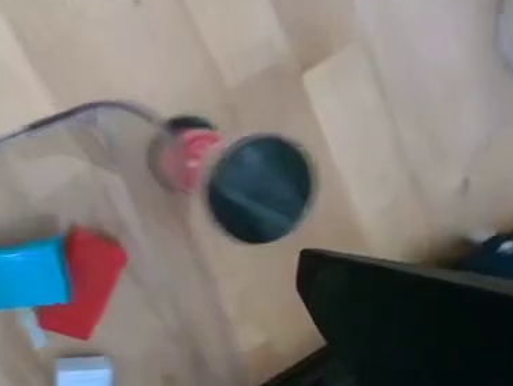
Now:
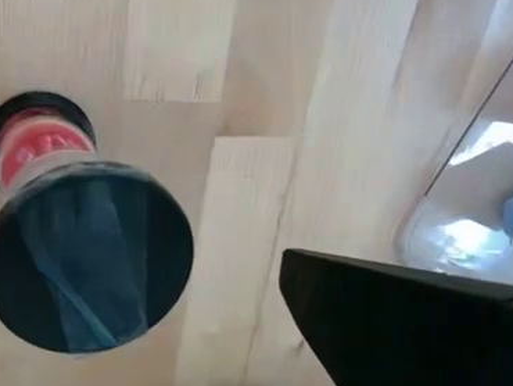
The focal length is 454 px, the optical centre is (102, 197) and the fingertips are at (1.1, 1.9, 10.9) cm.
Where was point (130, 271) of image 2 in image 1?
[283, 185]
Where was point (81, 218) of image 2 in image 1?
[243, 171]
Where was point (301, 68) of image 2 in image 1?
out of view
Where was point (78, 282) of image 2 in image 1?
[261, 200]
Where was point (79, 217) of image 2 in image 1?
[242, 170]
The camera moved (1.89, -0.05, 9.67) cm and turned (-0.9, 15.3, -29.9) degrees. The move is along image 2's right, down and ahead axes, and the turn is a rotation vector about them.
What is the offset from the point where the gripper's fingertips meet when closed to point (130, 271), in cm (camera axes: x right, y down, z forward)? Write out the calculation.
Match in image 1: (283, 185)
Lens distortion: small
Corrected for the turn = (283, 185) rotated by (0.9, -15.3, 29.9) degrees = (143, 235)
Disparity in y = 235 - 271 = -36 px
Pixels from centre = 235 - 197 = 38 px
Depth = (focal length * move down - pixels from centre * move ahead) / disparity = (454 * (-0.05) - 38 * 9.67) / (-36) = (-22.7 - 367.46) / (-36) = -390.16 / (-36) = 10.8 cm
Right of the camera = (x - centre x) * depth / focal length = (130 - 102) * 10.8 / 454 = 0.7 cm
Down from the camera = (y - centre y) * depth / focal length = (271 - 197) * 10.8 / 454 = 1.8 cm
From the fingertips = (right, down, depth) - fingertips = (0.7, 1.8, 10.8) - (1.1, 1.9, 10.9) = (-0.4, -0.1, -0.1) cm
Would the fingertips close on that exact spot? yes
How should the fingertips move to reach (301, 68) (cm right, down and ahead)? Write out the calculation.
Match in image 1: out of view, so can't triangulate
Depth: about 20.5 cm
Right of the camera = (x - centre x) * depth / focal length = (301 - 102) * 20.5 / 454 = 9.0 cm
Down from the camera = (y - centre y) * depth / focal length = (68 - 197) * 20.5 / 454 = -5.8 cm
From the fingertips = (right, down, depth) - fingertips = (9.0, -5.8, 20.5) - (1.1, 1.9, 10.9) = (7.9, -7.7, 9.6) cm
Would the fingertips close on that exact spot? no
